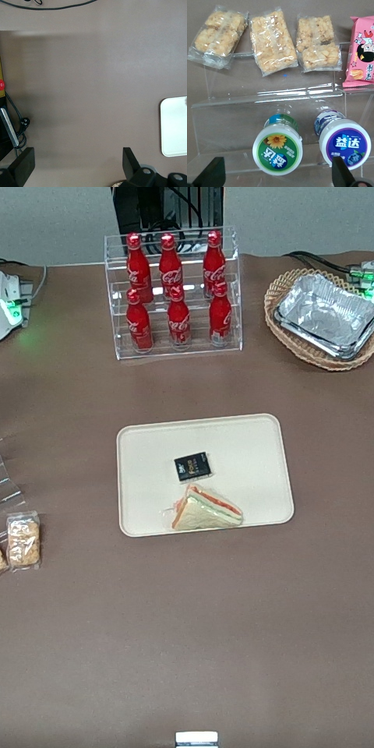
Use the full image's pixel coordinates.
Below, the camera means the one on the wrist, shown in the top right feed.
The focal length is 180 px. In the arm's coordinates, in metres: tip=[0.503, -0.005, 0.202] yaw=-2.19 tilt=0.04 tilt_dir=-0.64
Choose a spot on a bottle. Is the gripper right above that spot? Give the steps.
Bottle: at (278, 148)
Going straight down, the gripper lands at: (282, 142)
Error right in the image ~ -0.005 m
Error up in the image ~ -0.007 m
Image right, in the arm's axes = (cos(yaw), sin(yaw)) = (cos(-2.19), sin(-2.19)) = (-0.580, -0.814)
Image up, in the arm's axes = (-sin(yaw), cos(yaw)) = (0.814, -0.580)
Move = error right * image right + error up * image up = -0.005 * (-0.580, -0.814) + (-0.007) * (0.814, -0.580) = (-0.003, 0.008) m
New position = tip + move = (0.503, -0.005) + (-0.003, 0.008) = (0.500, 0.003) m
Length of the move = sqrt((-0.003)**2 + 0.008**2) = 0.009 m
Lined up (within 0.02 m)? 0.009 < 0.02, so yes
